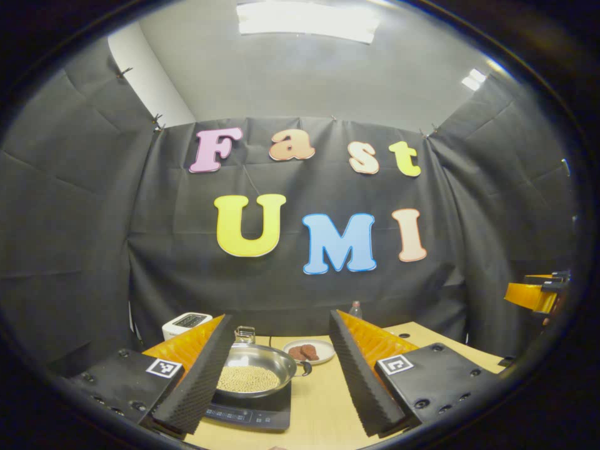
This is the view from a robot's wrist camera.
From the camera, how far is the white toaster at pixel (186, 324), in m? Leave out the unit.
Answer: 0.568
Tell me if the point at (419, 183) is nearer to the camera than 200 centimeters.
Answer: yes
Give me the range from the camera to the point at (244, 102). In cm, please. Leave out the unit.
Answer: 217.9
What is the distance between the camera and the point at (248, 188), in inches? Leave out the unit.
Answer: 39.1
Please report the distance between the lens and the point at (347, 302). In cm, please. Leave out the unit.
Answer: 91.6
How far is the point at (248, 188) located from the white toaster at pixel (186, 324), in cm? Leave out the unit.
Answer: 78.0
